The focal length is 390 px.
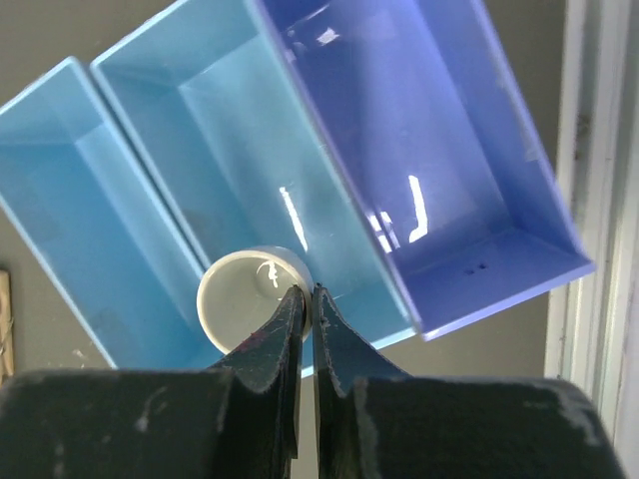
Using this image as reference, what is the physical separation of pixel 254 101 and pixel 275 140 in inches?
0.99

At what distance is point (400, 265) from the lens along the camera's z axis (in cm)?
23.8

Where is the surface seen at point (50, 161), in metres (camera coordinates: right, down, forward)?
(-0.148, -0.045, 0.213)

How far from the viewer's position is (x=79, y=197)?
226 mm

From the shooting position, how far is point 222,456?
33mm

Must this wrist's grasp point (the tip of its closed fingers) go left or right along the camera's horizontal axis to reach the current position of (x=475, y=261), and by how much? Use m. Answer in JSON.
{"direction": "right", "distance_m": 0.088}

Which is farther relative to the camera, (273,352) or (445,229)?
(445,229)

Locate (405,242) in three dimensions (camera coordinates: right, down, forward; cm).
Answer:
(5.2, 0.0, 23.6)

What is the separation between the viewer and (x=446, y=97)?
0.214 m

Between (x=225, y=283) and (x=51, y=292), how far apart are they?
20.4 cm

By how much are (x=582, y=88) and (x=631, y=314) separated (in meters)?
0.139

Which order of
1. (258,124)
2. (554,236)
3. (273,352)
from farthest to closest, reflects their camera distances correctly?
(258,124), (554,236), (273,352)

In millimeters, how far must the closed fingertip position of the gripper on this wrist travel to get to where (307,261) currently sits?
97

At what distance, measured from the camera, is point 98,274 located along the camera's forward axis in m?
0.219

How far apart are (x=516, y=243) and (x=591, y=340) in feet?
0.304

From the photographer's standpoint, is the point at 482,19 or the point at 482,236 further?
the point at 482,236

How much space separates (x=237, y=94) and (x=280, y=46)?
0.083 metres

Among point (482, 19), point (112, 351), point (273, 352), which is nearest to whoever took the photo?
point (273, 352)

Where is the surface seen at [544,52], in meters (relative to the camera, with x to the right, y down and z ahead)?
(0.120, -0.101, 0.206)

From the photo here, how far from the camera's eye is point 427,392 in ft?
0.107

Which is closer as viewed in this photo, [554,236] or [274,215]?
[554,236]

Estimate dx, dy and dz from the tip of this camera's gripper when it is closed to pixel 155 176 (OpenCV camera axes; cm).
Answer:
(-6.9, -5.0, 2.3)

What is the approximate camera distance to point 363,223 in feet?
0.542

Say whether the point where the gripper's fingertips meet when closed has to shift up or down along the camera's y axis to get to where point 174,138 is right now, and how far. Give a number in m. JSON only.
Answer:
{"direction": "up", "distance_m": 0.073}

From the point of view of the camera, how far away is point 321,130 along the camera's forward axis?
6.21 inches

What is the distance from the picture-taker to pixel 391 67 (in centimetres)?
21.4

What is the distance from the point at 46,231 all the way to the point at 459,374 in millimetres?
256
